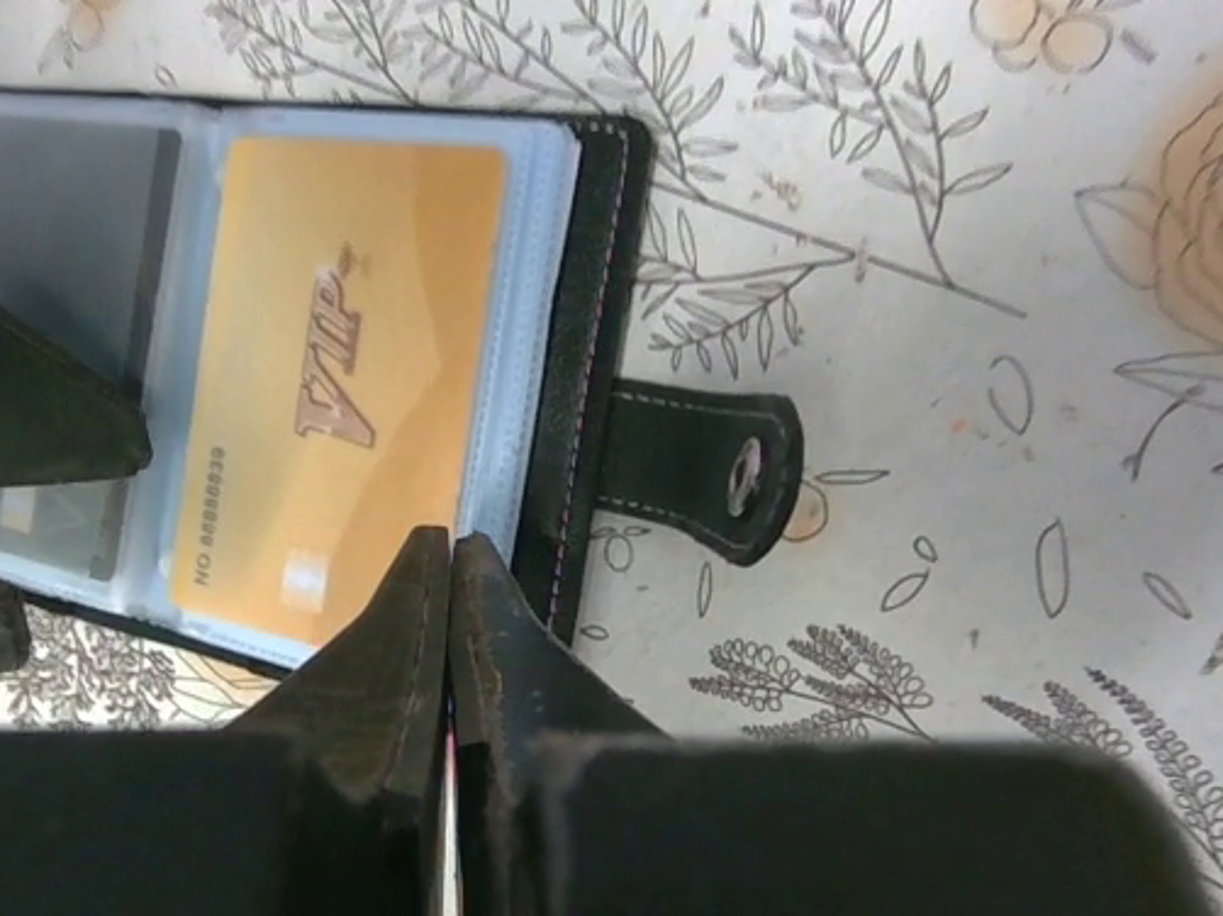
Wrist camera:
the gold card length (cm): 8.5
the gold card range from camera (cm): 17.8
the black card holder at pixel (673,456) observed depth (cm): 16.2
